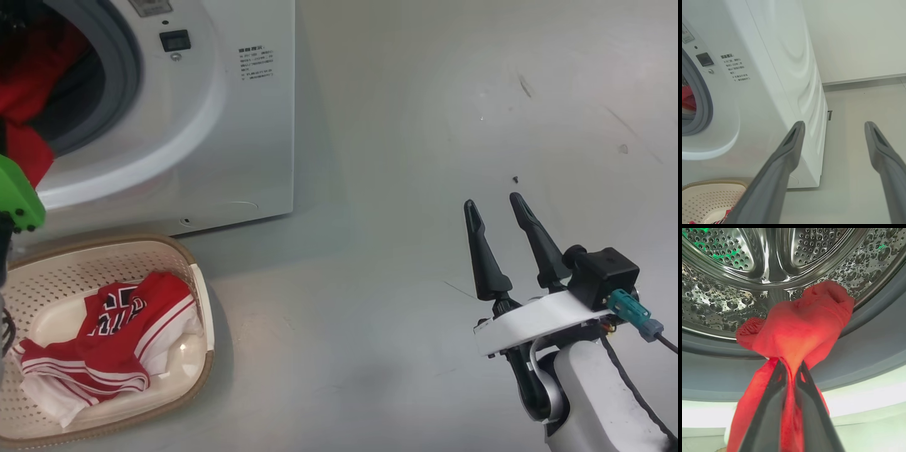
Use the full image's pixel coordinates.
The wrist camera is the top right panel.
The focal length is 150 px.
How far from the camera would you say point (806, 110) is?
0.47 metres

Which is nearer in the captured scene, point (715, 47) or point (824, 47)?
point (715, 47)

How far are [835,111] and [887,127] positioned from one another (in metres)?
0.30

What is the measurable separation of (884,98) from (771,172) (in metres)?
0.90

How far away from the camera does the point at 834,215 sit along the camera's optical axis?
430 mm

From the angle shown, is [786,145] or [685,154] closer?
[786,145]

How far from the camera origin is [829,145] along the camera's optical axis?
66.3cm

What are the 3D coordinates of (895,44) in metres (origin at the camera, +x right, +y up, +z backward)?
(0.518, 0.355, -0.725)

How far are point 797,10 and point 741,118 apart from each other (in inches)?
15.46

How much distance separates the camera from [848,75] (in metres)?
0.89

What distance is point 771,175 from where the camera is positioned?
0.225 feet

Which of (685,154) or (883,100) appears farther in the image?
(883,100)

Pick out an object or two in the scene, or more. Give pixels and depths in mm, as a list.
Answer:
- machine (778,78): 324 mm

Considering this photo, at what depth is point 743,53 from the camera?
25.2 centimetres

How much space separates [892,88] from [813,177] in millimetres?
747

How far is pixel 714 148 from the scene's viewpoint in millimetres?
455

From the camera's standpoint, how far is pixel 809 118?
1.599 ft

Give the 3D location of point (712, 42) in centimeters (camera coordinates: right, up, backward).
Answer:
(-11.6, 10.0, -25.3)
